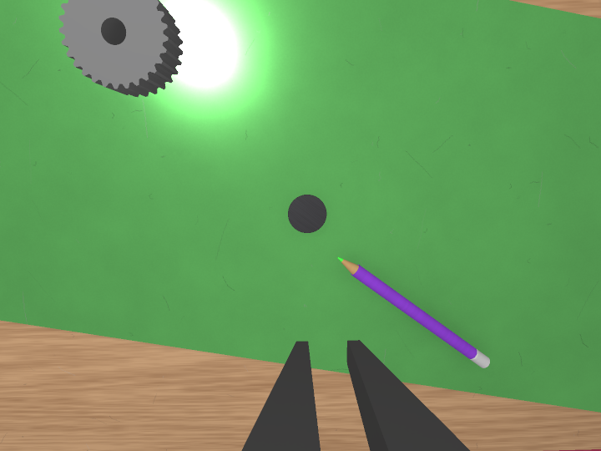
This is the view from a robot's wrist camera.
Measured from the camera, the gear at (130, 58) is 6.1 inches away.
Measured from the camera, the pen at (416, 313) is 7.6 inches away.
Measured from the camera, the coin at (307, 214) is 7.4 inches away.
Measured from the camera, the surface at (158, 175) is 7.3 inches away.
